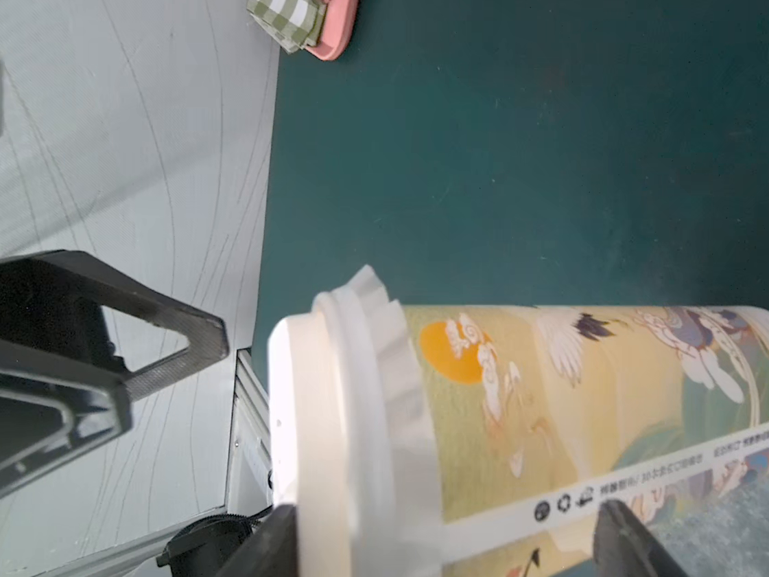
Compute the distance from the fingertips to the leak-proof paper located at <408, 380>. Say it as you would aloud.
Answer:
Three centimetres.
